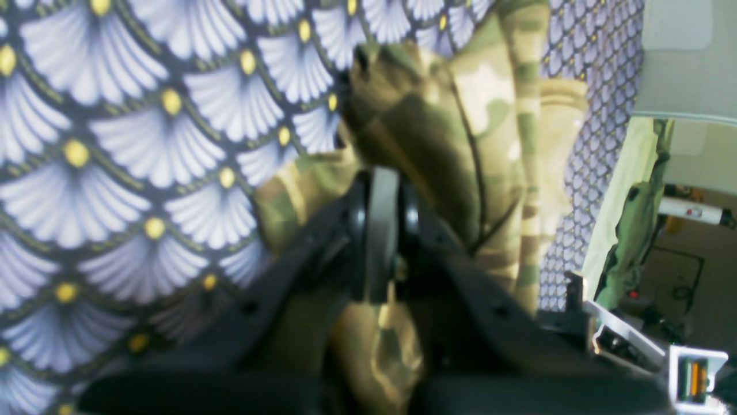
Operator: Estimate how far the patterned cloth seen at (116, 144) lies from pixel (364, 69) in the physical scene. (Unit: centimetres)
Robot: Approx. 9.4 cm
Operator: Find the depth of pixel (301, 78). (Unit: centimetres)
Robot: Approx. 12.2 cm
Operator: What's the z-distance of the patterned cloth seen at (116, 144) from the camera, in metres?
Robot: Approx. 0.089 m
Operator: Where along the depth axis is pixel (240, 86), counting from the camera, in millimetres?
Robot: Approx. 108 mm
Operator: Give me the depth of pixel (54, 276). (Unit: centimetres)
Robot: Approx. 8.7 cm
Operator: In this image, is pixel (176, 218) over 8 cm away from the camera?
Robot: Yep
